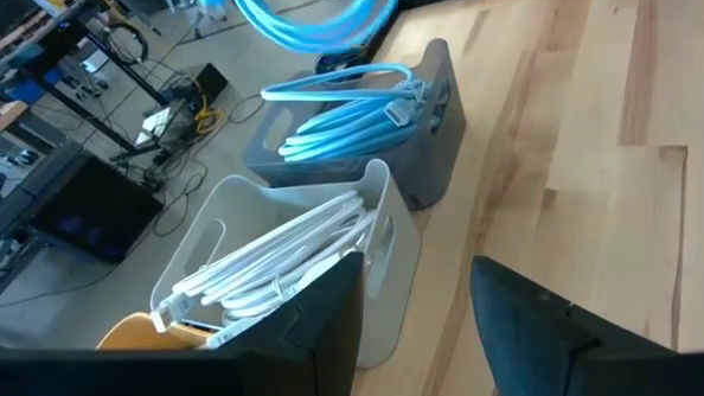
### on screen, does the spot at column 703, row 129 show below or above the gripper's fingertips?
above

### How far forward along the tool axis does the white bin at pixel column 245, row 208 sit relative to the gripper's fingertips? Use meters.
about 0.271m

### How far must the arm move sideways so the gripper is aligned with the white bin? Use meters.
0.152m left

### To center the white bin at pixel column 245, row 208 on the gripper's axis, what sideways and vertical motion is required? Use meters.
0.152m left and 0.083m down

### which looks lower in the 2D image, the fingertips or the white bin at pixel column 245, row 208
the fingertips

